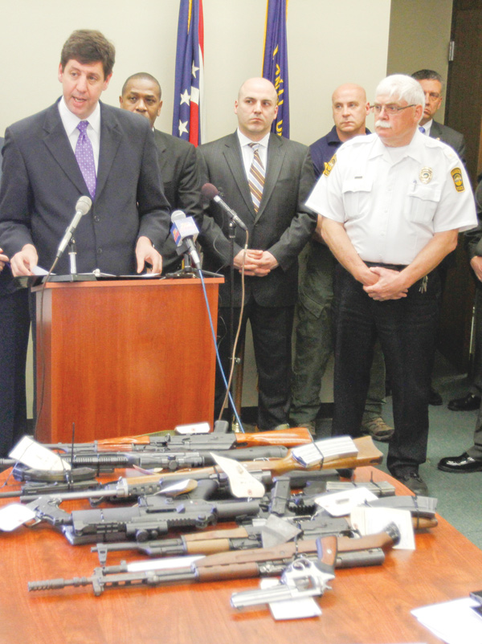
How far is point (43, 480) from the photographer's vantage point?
1.62m

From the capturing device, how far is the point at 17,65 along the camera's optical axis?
12.5 ft

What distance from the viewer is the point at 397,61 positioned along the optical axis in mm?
6016

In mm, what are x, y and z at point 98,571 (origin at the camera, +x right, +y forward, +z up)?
(-258, 1254, -452)

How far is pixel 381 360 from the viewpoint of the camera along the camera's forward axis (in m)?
4.16

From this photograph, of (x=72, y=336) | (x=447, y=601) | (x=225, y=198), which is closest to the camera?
(x=447, y=601)

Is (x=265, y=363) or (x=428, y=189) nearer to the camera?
(x=428, y=189)

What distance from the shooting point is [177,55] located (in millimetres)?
3873

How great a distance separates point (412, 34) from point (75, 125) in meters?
4.31

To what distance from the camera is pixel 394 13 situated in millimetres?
5926

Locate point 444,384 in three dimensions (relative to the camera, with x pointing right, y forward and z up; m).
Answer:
(1.54, 5.25, -0.47)

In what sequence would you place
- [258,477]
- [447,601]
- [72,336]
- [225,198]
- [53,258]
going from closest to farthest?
1. [447,601]
2. [258,477]
3. [72,336]
4. [53,258]
5. [225,198]

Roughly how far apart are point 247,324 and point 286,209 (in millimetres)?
895

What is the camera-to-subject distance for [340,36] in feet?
13.8

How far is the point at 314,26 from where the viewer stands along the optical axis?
418 centimetres

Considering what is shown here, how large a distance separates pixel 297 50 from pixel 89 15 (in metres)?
1.23

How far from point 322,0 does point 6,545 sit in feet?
12.4

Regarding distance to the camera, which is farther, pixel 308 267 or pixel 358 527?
pixel 308 267

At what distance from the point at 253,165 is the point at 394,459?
168 centimetres

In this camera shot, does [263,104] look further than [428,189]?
Yes

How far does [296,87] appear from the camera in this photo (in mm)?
4219

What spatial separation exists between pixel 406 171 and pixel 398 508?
6.24 feet

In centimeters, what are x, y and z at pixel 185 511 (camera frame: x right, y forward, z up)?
(-11, 144, -39)
